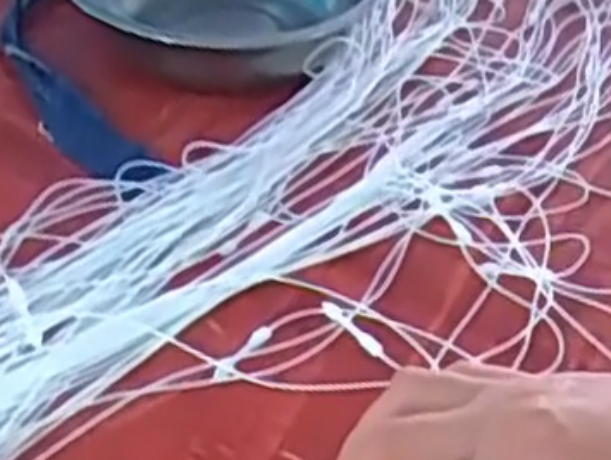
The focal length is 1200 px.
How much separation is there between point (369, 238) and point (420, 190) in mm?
37

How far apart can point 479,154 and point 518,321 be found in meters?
0.110

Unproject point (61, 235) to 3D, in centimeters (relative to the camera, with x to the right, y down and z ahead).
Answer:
(-10.2, 0.2, 51.0)

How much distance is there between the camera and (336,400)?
0.437 m

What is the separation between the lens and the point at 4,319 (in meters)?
0.455

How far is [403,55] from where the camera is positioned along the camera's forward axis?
0.609 meters

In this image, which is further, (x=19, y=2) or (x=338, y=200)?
(x=19, y=2)

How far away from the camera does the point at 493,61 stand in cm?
60.9

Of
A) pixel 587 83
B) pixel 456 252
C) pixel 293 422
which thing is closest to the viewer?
pixel 293 422

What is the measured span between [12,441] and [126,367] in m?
0.049

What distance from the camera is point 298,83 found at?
1.915 feet

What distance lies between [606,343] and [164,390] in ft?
0.570

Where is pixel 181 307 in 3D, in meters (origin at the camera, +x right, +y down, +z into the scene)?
(-0.047, 0.030, 0.466)

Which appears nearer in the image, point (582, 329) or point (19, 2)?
point (582, 329)

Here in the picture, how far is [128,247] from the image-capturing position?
486 mm

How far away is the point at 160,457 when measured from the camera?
42.3 cm

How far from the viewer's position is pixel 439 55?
2.006 ft

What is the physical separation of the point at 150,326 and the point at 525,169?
0.193m

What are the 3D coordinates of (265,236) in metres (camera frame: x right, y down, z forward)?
(-0.016, 0.003, 0.506)

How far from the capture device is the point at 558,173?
0.543 meters

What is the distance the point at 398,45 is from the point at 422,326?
7.55 inches

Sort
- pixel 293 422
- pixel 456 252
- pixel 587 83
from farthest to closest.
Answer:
pixel 587 83 > pixel 456 252 > pixel 293 422

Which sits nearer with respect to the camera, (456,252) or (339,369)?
(339,369)
